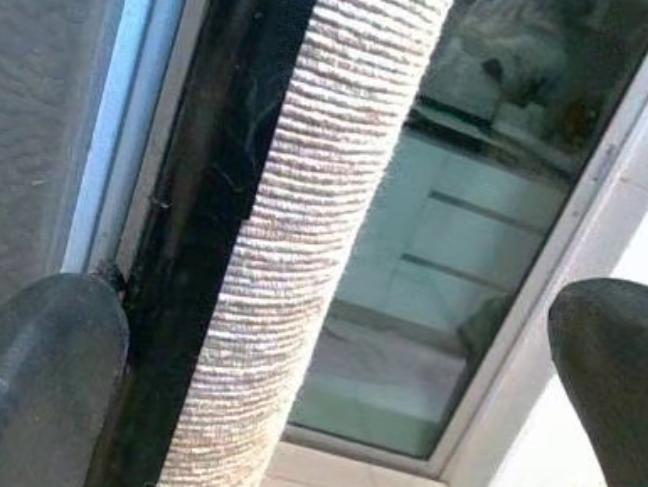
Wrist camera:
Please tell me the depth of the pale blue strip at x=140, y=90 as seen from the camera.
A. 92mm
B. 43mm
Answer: A
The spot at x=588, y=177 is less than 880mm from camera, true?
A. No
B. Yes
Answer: A
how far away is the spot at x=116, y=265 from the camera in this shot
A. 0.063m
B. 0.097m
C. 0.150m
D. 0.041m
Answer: B
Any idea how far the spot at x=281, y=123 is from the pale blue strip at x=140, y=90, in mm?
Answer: 20mm
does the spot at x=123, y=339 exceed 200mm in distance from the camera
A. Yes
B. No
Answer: B
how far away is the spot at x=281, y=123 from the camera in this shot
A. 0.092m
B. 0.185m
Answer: A
